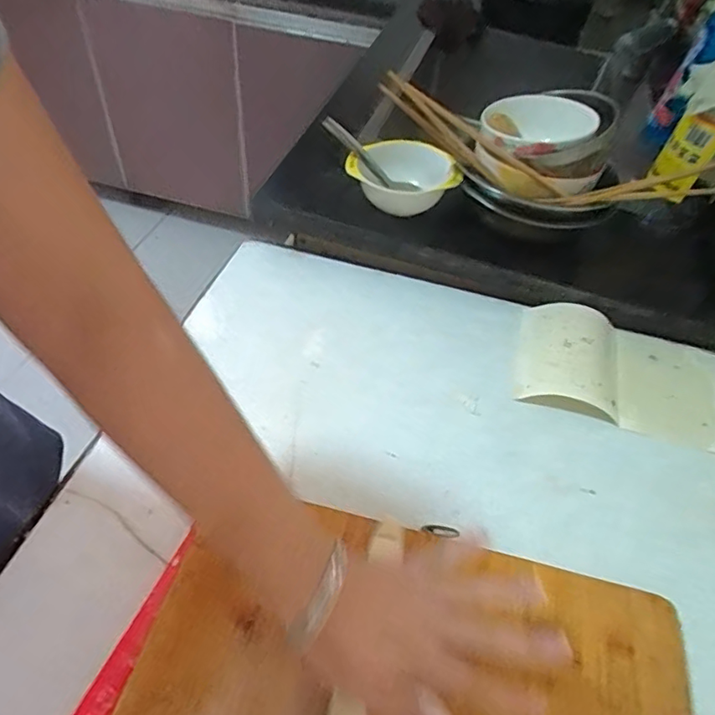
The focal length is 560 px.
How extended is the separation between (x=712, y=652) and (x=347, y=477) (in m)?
0.316

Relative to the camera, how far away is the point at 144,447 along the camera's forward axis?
320 millimetres

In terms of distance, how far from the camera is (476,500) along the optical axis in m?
0.501

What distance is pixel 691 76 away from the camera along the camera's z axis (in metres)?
0.652

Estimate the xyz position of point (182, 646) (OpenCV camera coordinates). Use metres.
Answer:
(-0.121, 0.200, 0.390)

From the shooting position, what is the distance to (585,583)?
17.03 inches

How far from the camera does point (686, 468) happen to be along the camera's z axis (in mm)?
541

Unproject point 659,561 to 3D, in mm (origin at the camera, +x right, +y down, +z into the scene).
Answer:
(256, 173, 478)

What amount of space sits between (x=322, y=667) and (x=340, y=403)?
0.275 meters

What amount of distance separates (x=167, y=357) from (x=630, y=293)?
514mm

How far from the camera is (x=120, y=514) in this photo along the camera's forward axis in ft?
1.557

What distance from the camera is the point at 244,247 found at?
72.3 cm

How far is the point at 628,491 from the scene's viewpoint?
20.49 inches

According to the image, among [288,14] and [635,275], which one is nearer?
[635,275]

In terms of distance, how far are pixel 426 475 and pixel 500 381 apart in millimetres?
140

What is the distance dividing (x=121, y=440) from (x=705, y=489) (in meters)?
0.509

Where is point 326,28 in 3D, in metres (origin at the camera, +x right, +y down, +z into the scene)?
(-0.074, -0.798, 1.370)

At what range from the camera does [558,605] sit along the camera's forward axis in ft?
1.357

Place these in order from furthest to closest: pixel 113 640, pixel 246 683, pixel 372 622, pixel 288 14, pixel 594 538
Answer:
pixel 288 14
pixel 594 538
pixel 113 640
pixel 246 683
pixel 372 622

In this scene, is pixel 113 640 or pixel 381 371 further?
pixel 381 371

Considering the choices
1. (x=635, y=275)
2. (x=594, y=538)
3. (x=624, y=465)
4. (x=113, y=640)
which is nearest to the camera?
(x=113, y=640)

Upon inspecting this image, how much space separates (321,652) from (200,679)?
107 mm

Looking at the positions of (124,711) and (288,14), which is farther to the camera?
(288,14)
